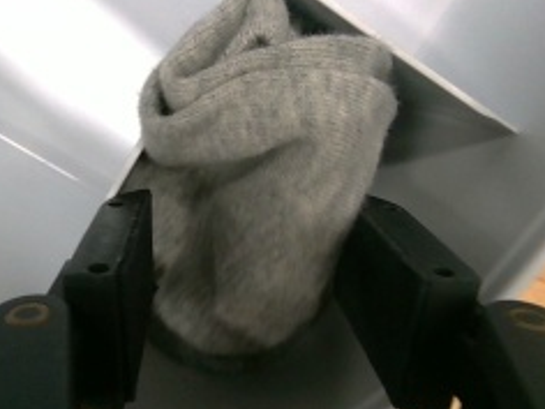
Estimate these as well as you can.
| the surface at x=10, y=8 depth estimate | 12.8 centimetres |
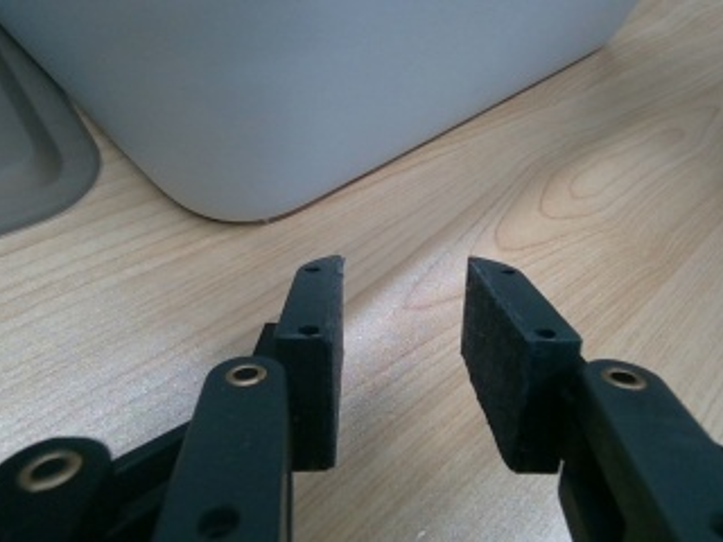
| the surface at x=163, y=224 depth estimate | 14.5 centimetres |
